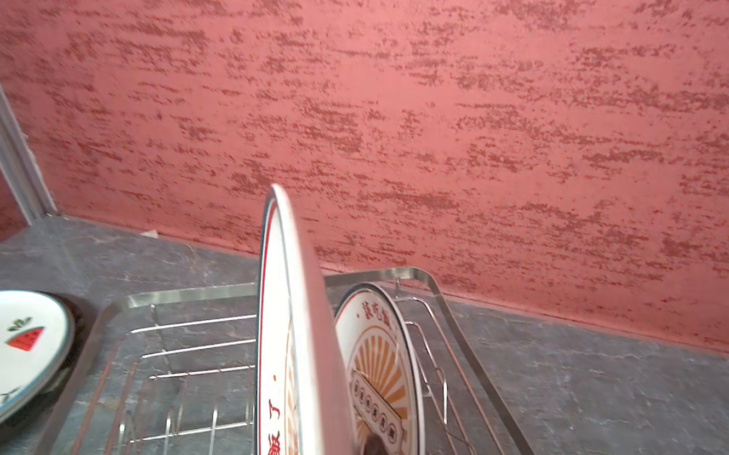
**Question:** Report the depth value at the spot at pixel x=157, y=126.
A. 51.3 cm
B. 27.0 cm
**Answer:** A. 51.3 cm

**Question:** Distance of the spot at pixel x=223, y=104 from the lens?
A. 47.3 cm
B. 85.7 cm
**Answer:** A. 47.3 cm

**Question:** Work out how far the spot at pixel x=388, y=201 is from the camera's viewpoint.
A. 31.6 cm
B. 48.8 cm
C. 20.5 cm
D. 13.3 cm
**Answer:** B. 48.8 cm

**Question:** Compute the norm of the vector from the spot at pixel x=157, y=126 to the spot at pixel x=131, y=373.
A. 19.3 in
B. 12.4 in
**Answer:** B. 12.4 in

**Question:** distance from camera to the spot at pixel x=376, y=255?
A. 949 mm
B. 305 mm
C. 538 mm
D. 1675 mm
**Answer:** C. 538 mm

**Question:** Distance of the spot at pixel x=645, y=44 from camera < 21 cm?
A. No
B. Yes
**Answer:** A. No

